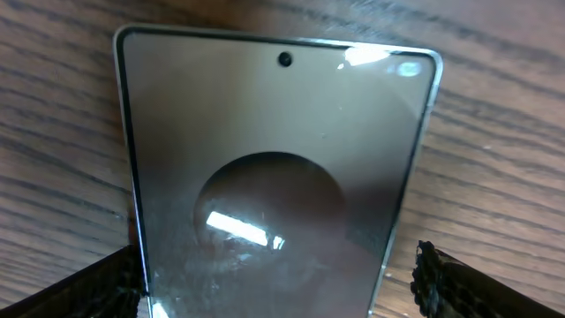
[request] Distance of point (x=112, y=280) from the lens?
[reply] That's 0.079 m.
[request] What's farther from the viewpoint: point (x=334, y=220) or point (x=98, y=50)?
[reply] Point (x=334, y=220) is farther.
[request] Could you estimate how far point (x=264, y=156) is from the camera?
[reply] 0.089 m, roughly.
[request] what is distance of point (x=244, y=299) to the camera
[reply] Point (x=244, y=299) sits about 0.109 m away.
[request] How far apart, point to point, are point (x=98, y=50) and point (x=264, y=156)?
[reply] About 0.053 m.
[request] Estimate, in the real 3D scene, the distance from point (x=112, y=280) to point (x=119, y=198).
[reply] Best guess: 0.025 m.
